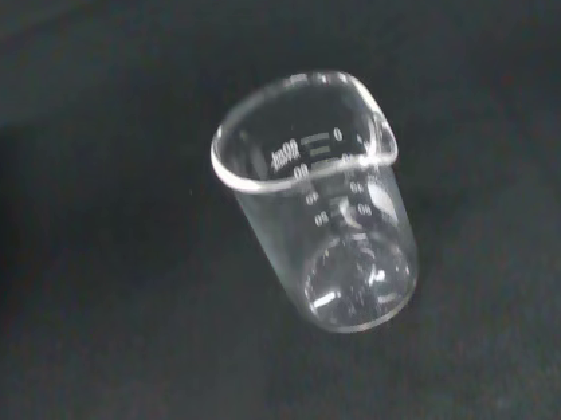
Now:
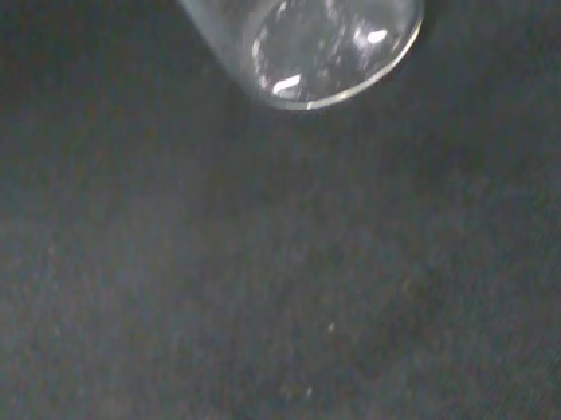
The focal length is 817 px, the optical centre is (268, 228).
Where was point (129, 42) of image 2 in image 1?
[216, 258]
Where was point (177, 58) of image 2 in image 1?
[251, 277]
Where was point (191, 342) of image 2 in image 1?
out of view
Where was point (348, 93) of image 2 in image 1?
[367, 325]
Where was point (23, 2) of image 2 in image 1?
[135, 210]
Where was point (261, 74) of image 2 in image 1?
[310, 302]
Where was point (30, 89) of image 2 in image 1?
[142, 282]
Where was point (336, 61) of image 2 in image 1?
[360, 301]
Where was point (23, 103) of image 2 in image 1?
[137, 293]
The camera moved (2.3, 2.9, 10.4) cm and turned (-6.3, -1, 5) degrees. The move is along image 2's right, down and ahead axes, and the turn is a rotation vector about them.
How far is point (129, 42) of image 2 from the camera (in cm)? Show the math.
In image 1: (216, 258)
Lens distortion: small
Without the rotation = (216, 258) rotated by (6.3, 1, -5) degrees = (229, 172)
Parallax in y = 172 − 42 = 130 px
Pixels from centre = 172 − 228 = -56 px
Depth = (focal length × move down − pixels from centre × move ahead) / parallax = (817 × 2.9 − (-56) × 10.4) / 130 = (2369.3 − (-582.4)) / 130 = 2951.7 / 130 = 22.7 cm
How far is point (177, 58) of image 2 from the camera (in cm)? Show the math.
In image 1: (251, 277)
Lens distortion: small
Without the rotation = (251, 277) rotated by (6.3, 1, -5) degrees = (266, 188)
Parallax in y = 188 − 58 = 130 px
Pixels from centre = 188 − 228 = -40 px
Depth = (focal length × move down − pixels from centre × move ahead) / parallax = (817 × 2.9 − (-40) × 10.4) / 130 = (2369.3 − (-416)) / 130 = 2785.3 / 130 = 21.4 cm
